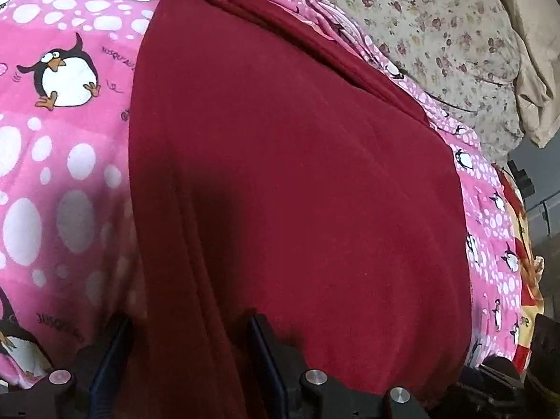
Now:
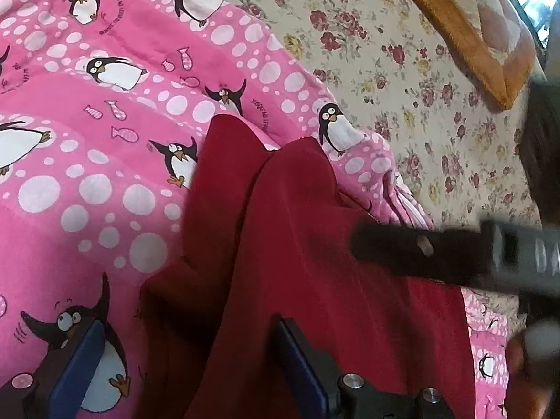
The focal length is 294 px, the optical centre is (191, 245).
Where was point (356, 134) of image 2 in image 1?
out of view
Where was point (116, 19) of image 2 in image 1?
out of view
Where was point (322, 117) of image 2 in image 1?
out of view
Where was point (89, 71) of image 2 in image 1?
out of view
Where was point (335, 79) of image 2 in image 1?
out of view
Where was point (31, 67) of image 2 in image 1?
out of view
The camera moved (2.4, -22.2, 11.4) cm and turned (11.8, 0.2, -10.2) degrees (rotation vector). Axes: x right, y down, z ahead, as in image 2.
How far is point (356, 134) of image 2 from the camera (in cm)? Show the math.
Same point in image 1: out of view, so can't triangulate
Depth ≈ 23.7 cm
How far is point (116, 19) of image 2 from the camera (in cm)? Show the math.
Same point in image 1: out of view, so can't triangulate
Depth ≈ 22.3 cm
